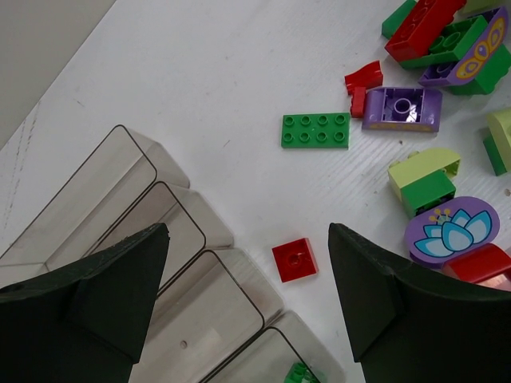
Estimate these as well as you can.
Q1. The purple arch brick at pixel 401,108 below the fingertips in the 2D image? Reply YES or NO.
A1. NO.

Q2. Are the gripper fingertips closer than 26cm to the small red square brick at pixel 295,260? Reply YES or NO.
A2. YES

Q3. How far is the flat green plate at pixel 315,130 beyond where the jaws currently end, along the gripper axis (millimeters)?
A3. 152mm in the pointing direction.

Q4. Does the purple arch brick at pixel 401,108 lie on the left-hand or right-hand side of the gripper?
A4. From what I can see, right.

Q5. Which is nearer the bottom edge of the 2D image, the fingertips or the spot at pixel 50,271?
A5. The spot at pixel 50,271 is nearer the bottom of the 2D image than the fingertips.

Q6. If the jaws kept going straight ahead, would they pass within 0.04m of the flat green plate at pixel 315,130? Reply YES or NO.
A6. NO

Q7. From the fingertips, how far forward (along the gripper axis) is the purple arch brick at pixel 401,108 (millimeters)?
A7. About 141mm, forward only.

